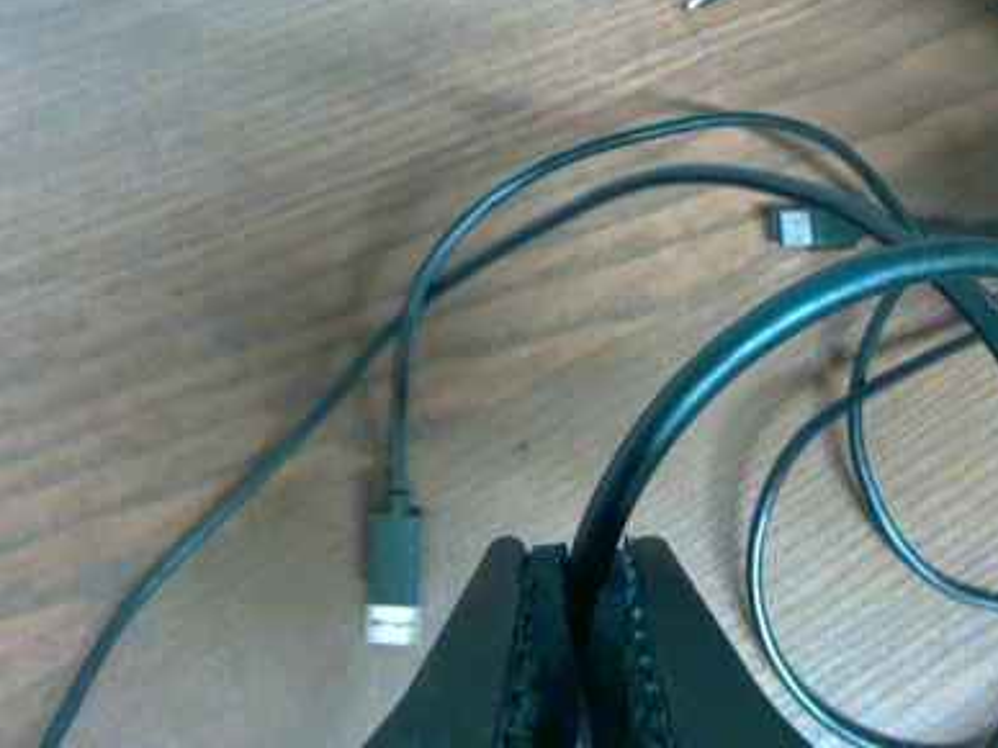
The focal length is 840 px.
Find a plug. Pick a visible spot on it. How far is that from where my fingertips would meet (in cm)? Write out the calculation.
Where the fingertips would meet: at (573, 582), depth ≈ 9.5 cm
Plug: at (394, 530), depth ≈ 24.2 cm
Ahead = object depth - fingertip depth = 24.2 - 9.5 = 14.7 cm
Right of the fingertips ≈ -5.3 cm
Down from the fingertips ≈ 3.7 cm
Total distance = sqrt(ahead^2 + right^2 + down^2) = sqrt(14.7^2 + (-5.3)^2 + 3.7^2) = 16.1 cm
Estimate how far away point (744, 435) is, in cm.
26.8
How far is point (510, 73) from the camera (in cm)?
30.3
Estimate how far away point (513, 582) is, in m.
0.079
